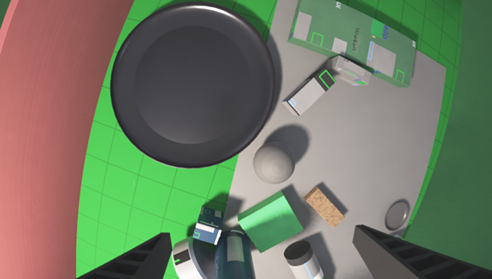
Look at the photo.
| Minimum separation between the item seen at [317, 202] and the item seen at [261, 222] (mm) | 25 |
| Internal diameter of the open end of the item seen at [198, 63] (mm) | 232 |
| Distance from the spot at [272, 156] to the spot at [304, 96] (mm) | 88 |
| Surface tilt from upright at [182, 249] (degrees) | 20 |
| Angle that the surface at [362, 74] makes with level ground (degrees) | 0 |
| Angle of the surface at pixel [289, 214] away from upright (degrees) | 90 |
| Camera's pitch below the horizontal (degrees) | 82 |
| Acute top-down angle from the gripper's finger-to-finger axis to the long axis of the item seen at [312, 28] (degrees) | 16 |
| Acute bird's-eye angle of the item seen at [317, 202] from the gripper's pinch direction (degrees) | 46 |
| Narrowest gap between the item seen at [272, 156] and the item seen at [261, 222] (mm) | 23 |
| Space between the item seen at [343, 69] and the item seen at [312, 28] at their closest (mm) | 5 |
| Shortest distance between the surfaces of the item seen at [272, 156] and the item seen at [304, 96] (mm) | 43 |
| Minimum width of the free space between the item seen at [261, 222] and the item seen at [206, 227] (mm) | 22 |
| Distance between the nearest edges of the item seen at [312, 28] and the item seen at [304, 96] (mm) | 29 |
